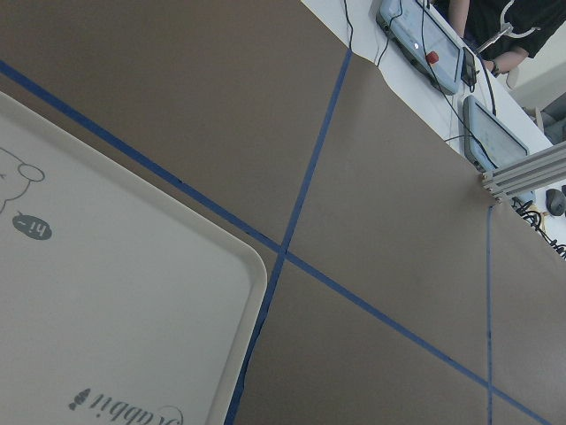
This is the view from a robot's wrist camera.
**Please report the distance between the lens and the spot at 447,124.
A. 58 cm
B. 104 cm
C. 32 cm
D. 18 cm**
B

**Find out if the spot at 397,326 is farther than 100 cm from the camera
A. No
B. Yes**
A

**In three-dimensional space, how far apart are the spot at 309,186 and the spot at 450,362?
A. 32 cm
B. 19 cm**
A

**Is it the spot at 50,378 or the spot at 450,362 that's closer to the camera?
A. the spot at 50,378
B. the spot at 450,362**
A

**I need the actual distance from the spot at 404,251 to the spot at 397,326, not the on-screen one.
A. 11 cm
B. 2 cm
C. 7 cm
D. 4 cm**
A

